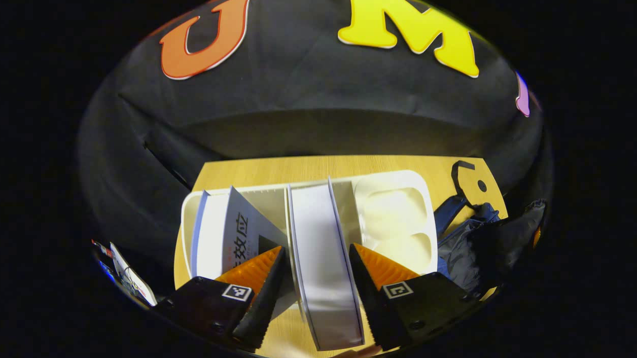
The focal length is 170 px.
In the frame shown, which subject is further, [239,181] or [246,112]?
[239,181]

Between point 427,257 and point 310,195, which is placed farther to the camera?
point 427,257

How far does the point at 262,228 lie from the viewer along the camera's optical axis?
0.538ft

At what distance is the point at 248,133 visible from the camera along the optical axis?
365mm

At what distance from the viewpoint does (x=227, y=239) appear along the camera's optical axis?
0.095m

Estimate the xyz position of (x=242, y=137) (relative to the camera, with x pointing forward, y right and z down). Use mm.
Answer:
(376, -200, -125)

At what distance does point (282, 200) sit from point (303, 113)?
0.229 m

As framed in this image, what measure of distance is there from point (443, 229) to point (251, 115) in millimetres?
527

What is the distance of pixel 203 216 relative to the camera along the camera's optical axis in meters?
0.106

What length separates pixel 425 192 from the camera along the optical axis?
0.167 meters

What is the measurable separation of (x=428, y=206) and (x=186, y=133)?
59.4 centimetres

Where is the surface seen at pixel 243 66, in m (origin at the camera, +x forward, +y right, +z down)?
(0.214, -0.146, -0.252)

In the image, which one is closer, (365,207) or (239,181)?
(365,207)

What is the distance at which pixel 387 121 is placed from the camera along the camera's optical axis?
332 mm

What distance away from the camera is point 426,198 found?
164 mm

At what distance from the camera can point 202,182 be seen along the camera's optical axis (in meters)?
0.410

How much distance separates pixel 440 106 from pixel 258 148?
0.503 metres
